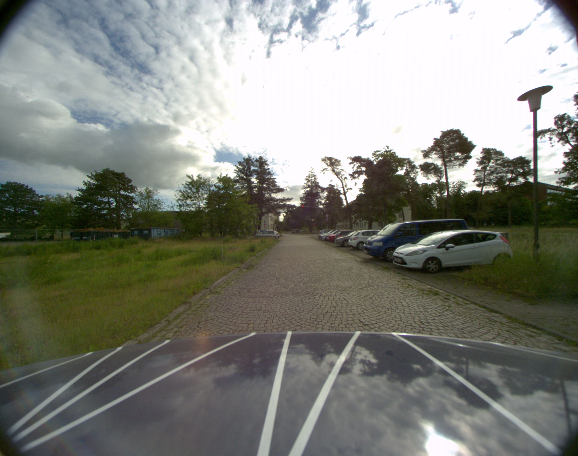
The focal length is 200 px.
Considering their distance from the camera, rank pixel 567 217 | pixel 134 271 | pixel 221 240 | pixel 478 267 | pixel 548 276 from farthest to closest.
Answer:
1. pixel 567 217
2. pixel 221 240
3. pixel 134 271
4. pixel 478 267
5. pixel 548 276

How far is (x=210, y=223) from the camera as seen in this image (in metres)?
31.5

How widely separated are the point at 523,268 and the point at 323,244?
56.4ft

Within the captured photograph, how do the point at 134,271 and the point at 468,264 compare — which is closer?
the point at 468,264

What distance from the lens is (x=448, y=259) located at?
7.06 meters

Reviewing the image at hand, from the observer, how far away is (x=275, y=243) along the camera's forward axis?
80.5ft

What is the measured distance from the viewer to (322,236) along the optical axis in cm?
2835

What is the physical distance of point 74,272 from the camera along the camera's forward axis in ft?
26.2

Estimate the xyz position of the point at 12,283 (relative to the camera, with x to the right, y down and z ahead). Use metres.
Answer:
(-7.66, 1.46, 5.60)

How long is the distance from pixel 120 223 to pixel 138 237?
43.0 m

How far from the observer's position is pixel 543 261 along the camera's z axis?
17.6 ft

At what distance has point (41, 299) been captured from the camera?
512cm

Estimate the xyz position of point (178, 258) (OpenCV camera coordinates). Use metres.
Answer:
(-6.31, 1.58, 11.45)

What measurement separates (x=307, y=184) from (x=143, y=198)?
50965 mm

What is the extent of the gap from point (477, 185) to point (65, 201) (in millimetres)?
110646

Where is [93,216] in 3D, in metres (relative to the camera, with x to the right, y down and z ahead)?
(-45.60, -3.15, 47.02)

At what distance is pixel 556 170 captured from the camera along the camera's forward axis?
68204 mm

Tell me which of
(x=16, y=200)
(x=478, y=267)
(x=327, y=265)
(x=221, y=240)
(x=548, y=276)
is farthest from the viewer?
(x=16, y=200)

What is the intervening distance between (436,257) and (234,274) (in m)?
7.25

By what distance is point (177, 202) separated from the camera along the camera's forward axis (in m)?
30.4

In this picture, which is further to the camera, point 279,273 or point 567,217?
point 567,217

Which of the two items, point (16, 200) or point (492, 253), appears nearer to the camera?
point (492, 253)

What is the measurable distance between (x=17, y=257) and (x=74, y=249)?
2802 millimetres
